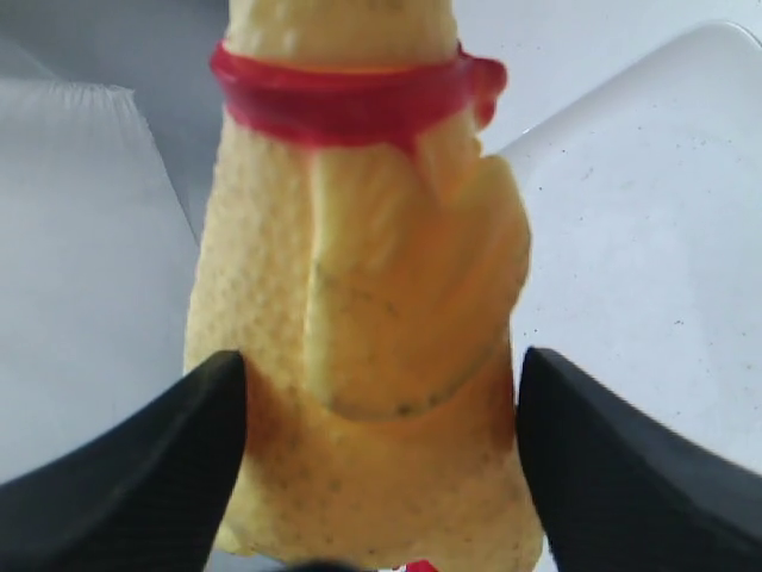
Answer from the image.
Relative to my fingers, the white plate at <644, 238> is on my right.
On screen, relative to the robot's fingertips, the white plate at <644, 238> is higher.
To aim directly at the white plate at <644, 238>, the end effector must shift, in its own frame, down.
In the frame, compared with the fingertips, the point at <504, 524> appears lower.
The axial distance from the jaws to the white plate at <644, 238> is 8.1 inches.
